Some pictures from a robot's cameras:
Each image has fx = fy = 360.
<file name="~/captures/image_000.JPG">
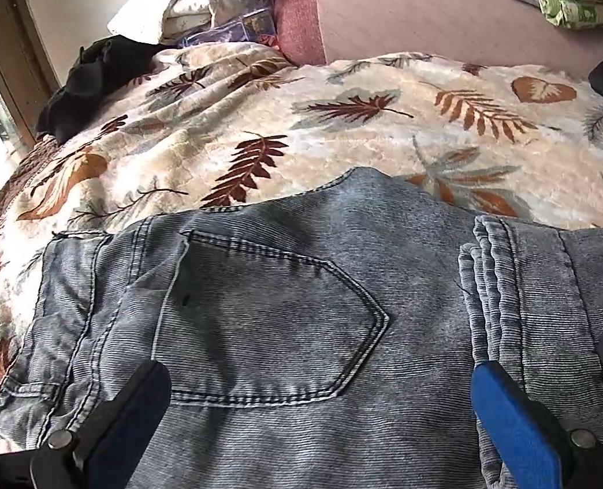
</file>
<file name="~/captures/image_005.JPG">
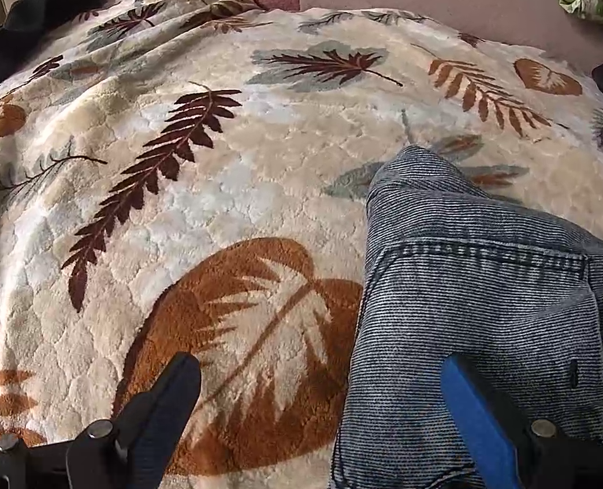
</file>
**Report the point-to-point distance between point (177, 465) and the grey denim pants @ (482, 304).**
Around 6 inches

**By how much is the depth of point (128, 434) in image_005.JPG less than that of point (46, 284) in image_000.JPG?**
7 inches

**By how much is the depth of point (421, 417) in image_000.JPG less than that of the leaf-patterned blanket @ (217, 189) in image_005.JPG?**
3 inches

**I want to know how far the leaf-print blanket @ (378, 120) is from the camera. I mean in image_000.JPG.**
Around 16 inches

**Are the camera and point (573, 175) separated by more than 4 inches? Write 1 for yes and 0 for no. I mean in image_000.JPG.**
1

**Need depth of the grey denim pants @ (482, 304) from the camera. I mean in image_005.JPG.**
Around 5 inches

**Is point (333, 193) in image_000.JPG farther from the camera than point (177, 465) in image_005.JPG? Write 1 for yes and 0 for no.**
1

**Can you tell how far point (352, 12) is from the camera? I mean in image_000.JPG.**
Around 22 inches

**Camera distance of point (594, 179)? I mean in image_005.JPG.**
Around 9 inches

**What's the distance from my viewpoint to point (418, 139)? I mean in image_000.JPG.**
Around 14 inches

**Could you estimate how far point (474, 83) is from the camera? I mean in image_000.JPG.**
Around 18 inches

